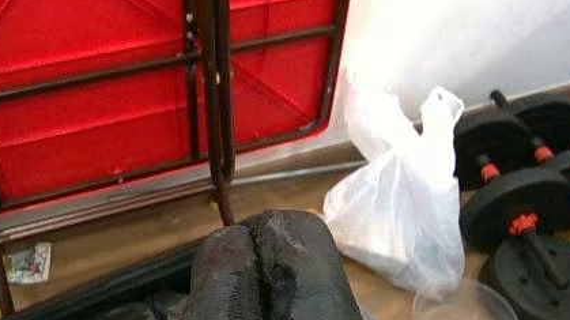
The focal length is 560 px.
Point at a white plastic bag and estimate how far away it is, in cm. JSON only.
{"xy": [403, 202], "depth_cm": 97.4}
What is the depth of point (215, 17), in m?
0.75
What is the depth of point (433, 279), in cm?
97.1
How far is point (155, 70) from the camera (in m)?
0.83
